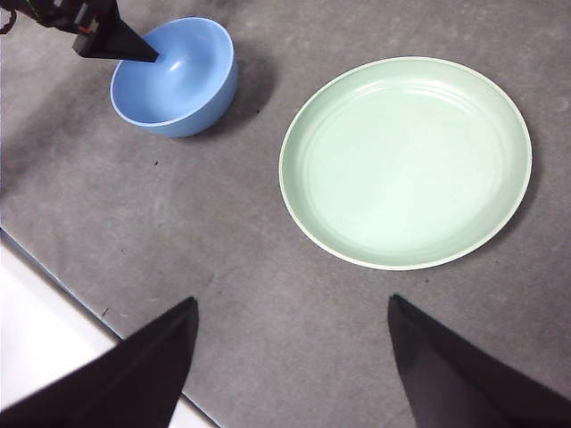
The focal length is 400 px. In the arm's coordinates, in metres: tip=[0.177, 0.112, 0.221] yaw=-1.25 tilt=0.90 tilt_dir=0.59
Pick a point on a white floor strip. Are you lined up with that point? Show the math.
White floor strip: pixel (45, 330)
Spot straight below the gripper: (376, 377)
Gap right in the image ≈ -0.305 m
Gap up in the image ≈ 0.043 m
Image right, in the arm's axes = (cos(yaw), sin(yaw)) = (cos(-1.25), sin(-1.25)) = (0.315, -0.949)
Image up, in the arm's axes = (-sin(yaw), cos(yaw)) = (0.949, 0.315)
Move = gap right * image right + gap up * image up = -0.305 * (0.315, -0.949) + 0.043 * (0.949, 0.315) = (-0.055, 0.303) m
New position = tip + move = (0.177, 0.112) + (-0.055, 0.303) = (0.122, 0.415) m
Length of the move = sqrt((-0.055)^2 + 0.303^2) = 0.308 m
Lined up (within 0.02 m)? 0.308 >= 0.02, so no
